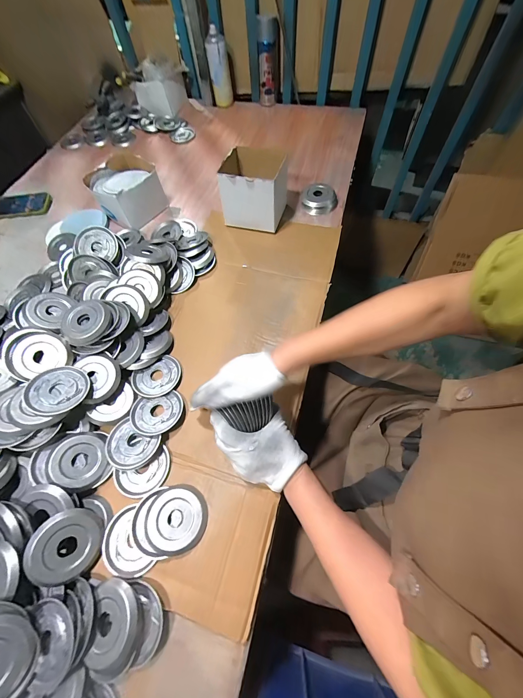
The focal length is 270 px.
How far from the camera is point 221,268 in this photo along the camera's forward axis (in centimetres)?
62.7

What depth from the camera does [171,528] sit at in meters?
0.381

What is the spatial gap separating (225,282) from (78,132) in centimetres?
110.5

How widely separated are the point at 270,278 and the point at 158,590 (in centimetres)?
56.2

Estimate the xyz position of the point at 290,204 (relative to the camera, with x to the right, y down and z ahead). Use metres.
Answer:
(0.081, -0.406, 0.752)

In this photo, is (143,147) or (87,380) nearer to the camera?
(87,380)

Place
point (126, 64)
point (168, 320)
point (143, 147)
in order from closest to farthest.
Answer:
point (168, 320)
point (143, 147)
point (126, 64)

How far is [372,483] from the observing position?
0.357 metres

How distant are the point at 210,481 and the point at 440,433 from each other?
32.5 centimetres

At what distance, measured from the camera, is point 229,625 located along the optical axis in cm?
34.3

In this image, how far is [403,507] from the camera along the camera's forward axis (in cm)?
29.1

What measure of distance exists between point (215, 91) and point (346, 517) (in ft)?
4.893

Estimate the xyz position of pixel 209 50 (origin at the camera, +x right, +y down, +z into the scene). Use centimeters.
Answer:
(-19.4, -111.1, 99.9)

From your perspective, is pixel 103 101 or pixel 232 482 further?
pixel 103 101

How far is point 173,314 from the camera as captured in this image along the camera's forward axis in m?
0.570

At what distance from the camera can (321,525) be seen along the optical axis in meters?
0.332

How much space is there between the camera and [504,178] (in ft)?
3.299

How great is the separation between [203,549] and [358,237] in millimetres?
1355

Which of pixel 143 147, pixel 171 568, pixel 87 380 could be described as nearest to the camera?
pixel 171 568

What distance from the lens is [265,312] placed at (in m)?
0.558

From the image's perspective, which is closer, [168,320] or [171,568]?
[171,568]

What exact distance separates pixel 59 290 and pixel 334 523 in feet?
2.424

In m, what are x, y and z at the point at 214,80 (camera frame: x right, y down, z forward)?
(-0.185, -1.063, 1.062)
